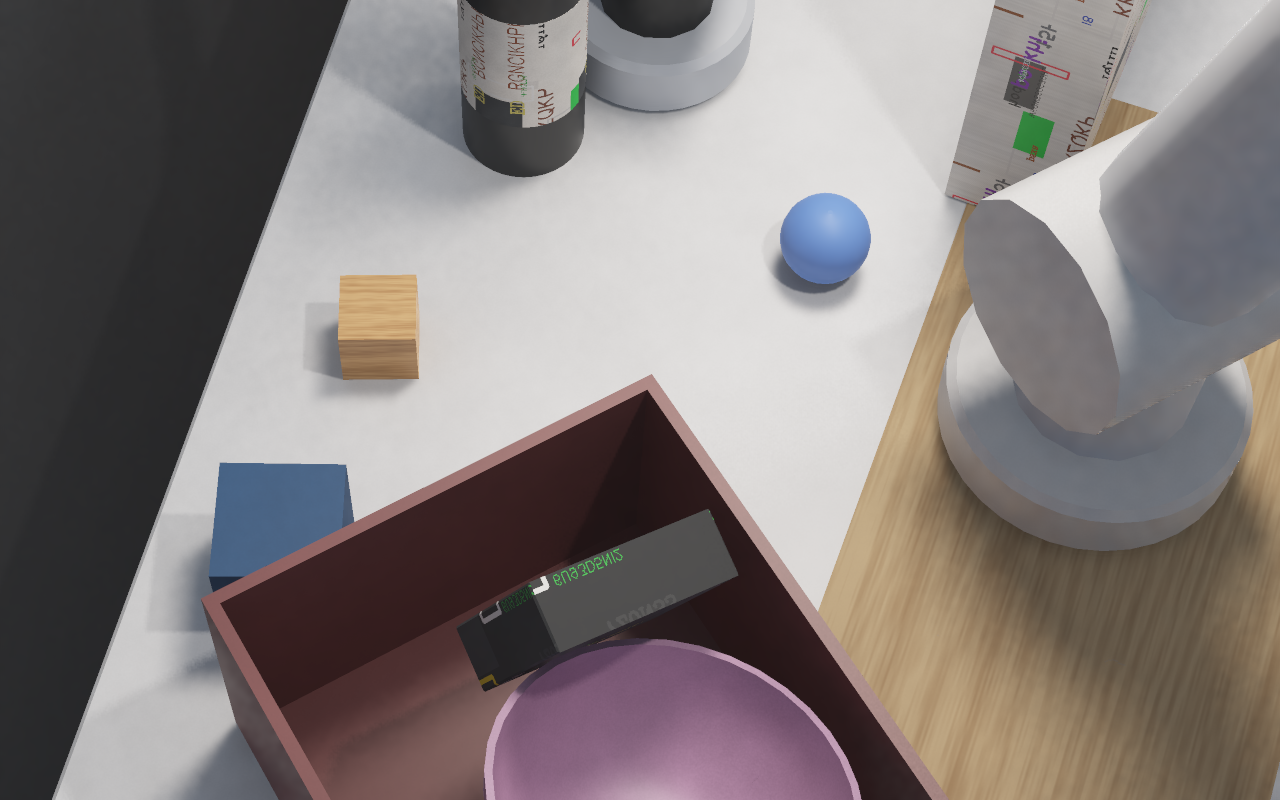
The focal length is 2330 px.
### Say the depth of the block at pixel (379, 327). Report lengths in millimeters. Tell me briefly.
The camera is 1048 mm from the block at pixel (379, 327).

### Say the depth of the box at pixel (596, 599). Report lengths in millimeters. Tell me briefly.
The camera is 842 mm from the box at pixel (596, 599).

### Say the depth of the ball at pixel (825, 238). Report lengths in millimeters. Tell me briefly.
The camera is 1077 mm from the ball at pixel (825, 238).

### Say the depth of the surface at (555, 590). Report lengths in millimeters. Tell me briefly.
The camera is 837 mm from the surface at (555, 590).

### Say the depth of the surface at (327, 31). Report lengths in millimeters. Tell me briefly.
The camera is 1713 mm from the surface at (327, 31).

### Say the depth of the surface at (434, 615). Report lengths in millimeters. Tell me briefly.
The camera is 997 mm from the surface at (434, 615).

